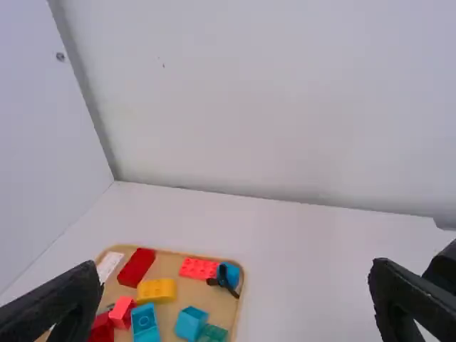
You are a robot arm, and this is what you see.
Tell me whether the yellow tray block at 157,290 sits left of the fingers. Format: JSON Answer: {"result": true}
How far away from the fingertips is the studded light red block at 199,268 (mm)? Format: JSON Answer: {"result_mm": 389}
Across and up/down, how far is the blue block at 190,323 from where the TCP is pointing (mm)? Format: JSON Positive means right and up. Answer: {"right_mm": -58, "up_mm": -267}
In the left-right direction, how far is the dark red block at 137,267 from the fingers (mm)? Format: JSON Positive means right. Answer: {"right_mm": -161}
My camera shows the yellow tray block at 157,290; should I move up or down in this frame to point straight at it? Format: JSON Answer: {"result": "down"}
